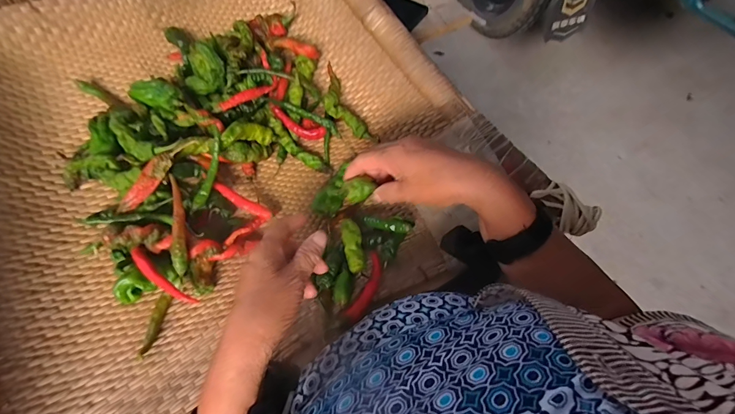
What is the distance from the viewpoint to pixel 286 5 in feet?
1.954

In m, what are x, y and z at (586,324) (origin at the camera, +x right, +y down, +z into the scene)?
(0.145, 0.078, 0.241)

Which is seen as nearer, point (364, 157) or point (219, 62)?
point (364, 157)

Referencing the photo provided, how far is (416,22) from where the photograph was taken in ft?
2.166

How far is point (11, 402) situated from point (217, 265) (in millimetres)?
205

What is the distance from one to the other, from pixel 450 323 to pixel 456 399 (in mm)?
71

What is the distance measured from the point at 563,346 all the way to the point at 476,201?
13.9cm

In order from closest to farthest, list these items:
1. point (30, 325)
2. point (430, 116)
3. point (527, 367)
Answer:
1. point (527, 367)
2. point (30, 325)
3. point (430, 116)

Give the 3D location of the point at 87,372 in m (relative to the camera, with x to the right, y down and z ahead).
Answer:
(-0.276, 0.163, 0.357)

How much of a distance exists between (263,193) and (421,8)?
459 millimetres

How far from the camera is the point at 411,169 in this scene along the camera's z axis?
34.0 cm

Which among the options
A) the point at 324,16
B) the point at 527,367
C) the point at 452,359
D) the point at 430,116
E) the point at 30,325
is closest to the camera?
the point at 527,367

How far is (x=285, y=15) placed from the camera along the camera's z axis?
59.1cm

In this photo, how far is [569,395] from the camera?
19.5cm

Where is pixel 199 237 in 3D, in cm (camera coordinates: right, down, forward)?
(-18.7, 3.5, 40.5)

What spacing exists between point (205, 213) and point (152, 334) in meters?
0.144

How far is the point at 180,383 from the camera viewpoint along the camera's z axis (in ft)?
1.148

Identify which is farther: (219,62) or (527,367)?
(219,62)

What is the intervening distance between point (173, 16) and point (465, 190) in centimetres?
54.1

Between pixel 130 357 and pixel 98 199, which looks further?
pixel 98 199

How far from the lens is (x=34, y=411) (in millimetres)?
326

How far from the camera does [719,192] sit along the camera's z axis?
3.356 ft

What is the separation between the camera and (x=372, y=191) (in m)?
0.400
